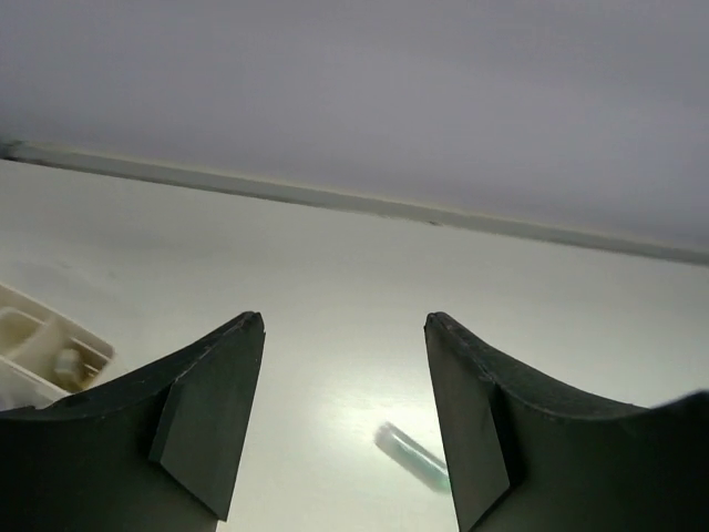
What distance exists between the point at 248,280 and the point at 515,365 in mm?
450

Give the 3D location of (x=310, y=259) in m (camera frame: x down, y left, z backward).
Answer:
(-0.015, 0.059, -0.543)

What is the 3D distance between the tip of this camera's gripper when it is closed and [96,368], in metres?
0.29

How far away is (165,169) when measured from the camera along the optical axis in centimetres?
58.3

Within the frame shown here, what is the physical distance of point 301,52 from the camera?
43.8cm

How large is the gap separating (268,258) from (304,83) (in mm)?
205

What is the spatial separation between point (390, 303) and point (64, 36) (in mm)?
448

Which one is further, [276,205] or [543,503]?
[276,205]

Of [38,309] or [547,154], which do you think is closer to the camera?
[38,309]

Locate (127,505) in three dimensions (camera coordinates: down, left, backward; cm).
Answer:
(3.8, 3.7, -6.9)

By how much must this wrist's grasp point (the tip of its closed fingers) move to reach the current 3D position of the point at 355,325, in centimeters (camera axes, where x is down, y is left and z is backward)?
(4.6, -0.3, -36.2)

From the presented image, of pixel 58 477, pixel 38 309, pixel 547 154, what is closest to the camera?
pixel 58 477

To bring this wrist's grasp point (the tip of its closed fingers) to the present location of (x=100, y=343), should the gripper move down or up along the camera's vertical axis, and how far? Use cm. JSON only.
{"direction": "down", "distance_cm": 3.8}

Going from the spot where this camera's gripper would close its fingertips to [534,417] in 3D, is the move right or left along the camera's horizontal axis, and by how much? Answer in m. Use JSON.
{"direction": "right", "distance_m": 0.030}

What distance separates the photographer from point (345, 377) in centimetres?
47.8

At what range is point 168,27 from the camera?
42.1cm

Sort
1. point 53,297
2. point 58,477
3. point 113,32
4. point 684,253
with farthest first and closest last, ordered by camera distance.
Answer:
point 684,253 → point 53,297 → point 113,32 → point 58,477

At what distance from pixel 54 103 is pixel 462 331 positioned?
1.944 ft

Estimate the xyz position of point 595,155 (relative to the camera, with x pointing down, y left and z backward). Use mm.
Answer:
(-145, -297, -536)

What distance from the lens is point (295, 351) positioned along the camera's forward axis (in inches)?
18.96

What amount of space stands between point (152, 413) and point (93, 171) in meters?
0.60

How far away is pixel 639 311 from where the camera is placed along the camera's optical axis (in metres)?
0.60

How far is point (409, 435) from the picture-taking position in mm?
461

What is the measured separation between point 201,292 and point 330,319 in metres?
0.15

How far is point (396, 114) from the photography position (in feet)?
1.64

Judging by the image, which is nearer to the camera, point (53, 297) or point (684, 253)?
point (53, 297)

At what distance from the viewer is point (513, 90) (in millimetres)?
463
